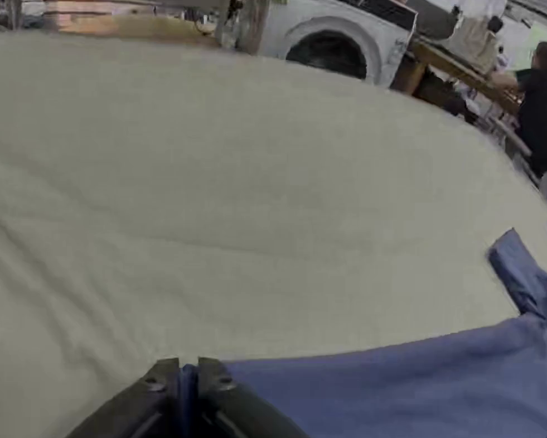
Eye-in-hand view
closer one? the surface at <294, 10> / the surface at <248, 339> The surface at <248, 339>.
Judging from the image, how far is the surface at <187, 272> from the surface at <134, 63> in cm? 43.0 cm.
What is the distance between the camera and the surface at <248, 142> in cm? 37.4 cm.
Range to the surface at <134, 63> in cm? 46.7 cm.
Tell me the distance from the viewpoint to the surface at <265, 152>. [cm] 37.1 cm.
